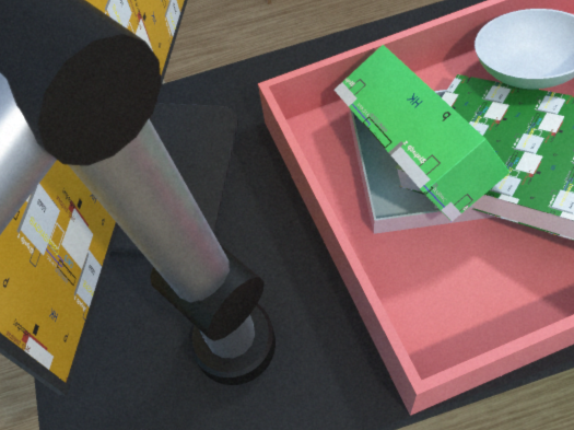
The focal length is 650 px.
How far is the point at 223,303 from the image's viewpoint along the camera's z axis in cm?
51.3

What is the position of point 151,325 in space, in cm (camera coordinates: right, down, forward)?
(-14.8, 12.0, 71.0)

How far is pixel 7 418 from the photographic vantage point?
153.2 cm

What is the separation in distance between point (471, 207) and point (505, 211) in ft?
0.125

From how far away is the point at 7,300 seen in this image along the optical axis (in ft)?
1.579

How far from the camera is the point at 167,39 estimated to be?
78.3cm

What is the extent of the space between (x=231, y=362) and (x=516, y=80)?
44.0cm

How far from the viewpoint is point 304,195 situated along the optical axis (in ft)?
2.471

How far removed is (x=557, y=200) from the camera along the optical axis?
653 millimetres

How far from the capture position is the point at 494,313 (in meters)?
0.682

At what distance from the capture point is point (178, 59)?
207.4cm

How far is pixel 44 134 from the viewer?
27.0 centimetres

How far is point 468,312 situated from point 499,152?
0.579 ft

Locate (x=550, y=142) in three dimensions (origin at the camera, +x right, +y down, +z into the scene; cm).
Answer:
(28.2, -7.7, 69.9)

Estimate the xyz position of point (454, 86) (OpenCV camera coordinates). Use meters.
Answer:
(0.204, -0.156, 0.792)
